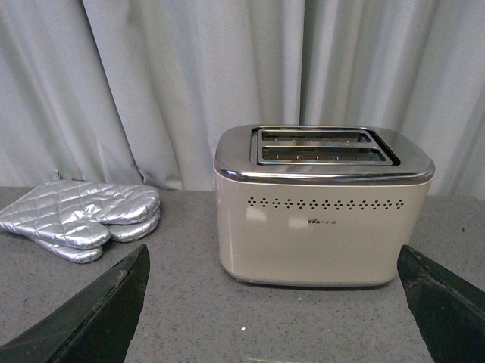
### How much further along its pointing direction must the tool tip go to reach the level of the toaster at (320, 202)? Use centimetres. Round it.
Approximately 20 cm.

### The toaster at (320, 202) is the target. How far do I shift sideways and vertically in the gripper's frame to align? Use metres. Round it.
Shift 0.07 m right and 0.11 m down.

